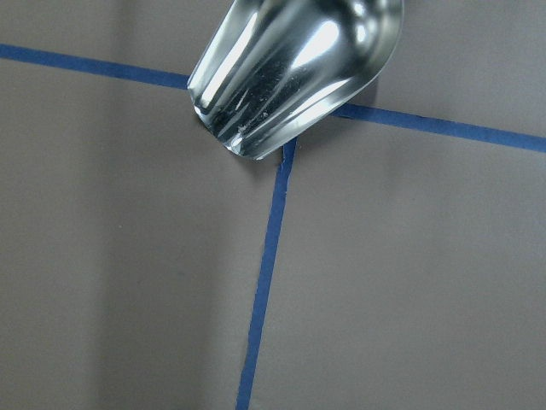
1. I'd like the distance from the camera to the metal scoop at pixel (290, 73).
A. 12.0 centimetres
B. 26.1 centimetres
B
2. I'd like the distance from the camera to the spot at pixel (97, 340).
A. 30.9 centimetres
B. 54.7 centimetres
A
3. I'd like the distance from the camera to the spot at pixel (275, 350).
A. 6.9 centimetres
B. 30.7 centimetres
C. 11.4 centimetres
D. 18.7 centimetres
B
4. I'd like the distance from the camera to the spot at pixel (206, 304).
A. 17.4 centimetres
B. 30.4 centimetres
B
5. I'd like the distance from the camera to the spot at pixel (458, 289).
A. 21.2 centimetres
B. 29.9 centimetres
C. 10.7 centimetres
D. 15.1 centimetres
B
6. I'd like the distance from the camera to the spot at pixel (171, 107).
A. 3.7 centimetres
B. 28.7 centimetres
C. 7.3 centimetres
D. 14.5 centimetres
B
